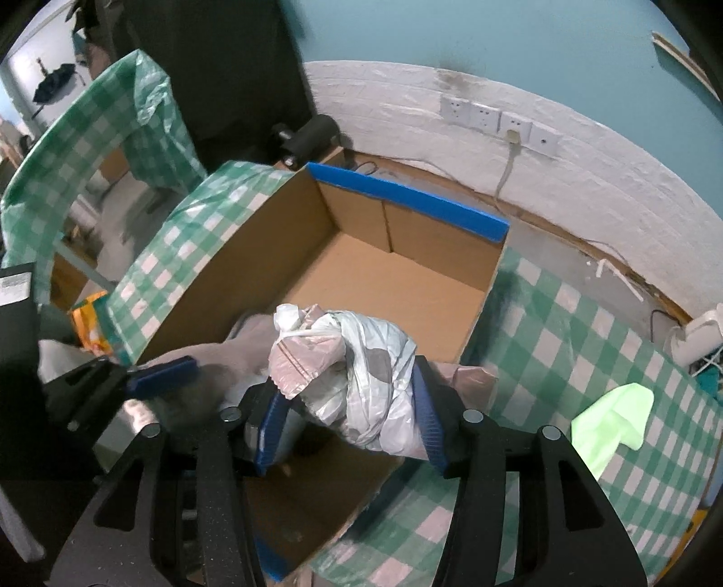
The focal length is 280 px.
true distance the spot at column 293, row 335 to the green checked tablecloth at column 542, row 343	26.3 centimeters.
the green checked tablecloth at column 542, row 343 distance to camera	23.9 centimeters.
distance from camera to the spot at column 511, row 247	71.9 centimeters.
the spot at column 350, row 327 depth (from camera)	11.1 centimeters.
